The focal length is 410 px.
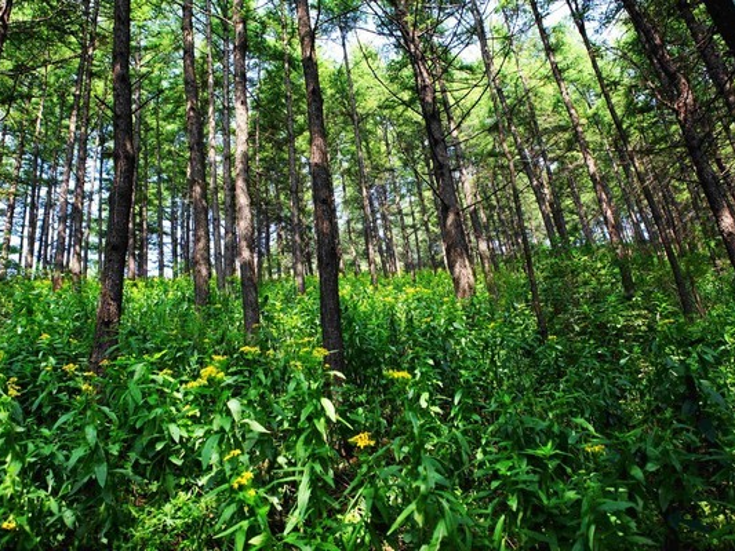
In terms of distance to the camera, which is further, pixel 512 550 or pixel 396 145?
pixel 396 145

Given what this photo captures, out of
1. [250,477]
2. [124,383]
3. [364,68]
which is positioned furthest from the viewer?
[364,68]

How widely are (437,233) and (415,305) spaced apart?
3320 centimetres

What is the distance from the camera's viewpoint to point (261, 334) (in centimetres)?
522

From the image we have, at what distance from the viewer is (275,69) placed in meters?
17.7

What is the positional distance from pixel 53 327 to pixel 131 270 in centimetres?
1436

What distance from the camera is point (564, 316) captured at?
772 centimetres

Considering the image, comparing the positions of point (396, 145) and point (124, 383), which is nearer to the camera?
point (124, 383)

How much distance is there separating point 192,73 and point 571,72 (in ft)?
64.4

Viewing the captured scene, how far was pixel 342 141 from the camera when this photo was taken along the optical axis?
86.6 ft

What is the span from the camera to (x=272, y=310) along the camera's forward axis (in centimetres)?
809

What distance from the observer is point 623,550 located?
2621mm

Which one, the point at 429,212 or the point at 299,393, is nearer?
the point at 299,393

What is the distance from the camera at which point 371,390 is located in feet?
15.8

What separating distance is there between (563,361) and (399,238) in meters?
57.7

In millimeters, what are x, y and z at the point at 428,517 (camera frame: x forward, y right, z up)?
(2307, 338, -1358)

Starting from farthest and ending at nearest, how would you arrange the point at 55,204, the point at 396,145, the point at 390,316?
the point at 55,204 > the point at 396,145 > the point at 390,316

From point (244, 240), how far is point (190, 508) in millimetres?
5833

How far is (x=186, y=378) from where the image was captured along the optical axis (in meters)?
3.68

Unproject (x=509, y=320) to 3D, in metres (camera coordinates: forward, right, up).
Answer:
(6.54, 2.24, -0.71)

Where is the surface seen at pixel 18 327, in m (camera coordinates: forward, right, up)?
(5.38, -4.74, -0.70)

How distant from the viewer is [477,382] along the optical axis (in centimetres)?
431

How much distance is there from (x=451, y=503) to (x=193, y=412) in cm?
211
